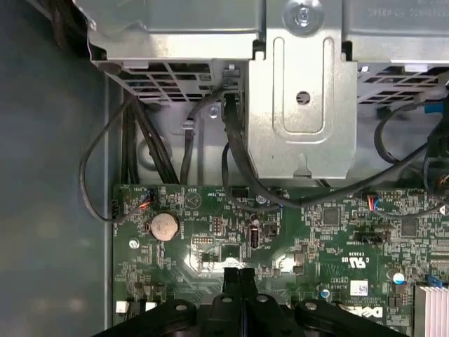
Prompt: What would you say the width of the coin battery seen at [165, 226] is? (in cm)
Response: 2 cm

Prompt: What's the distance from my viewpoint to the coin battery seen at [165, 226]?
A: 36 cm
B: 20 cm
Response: B

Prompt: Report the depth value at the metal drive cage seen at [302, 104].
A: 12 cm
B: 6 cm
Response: A

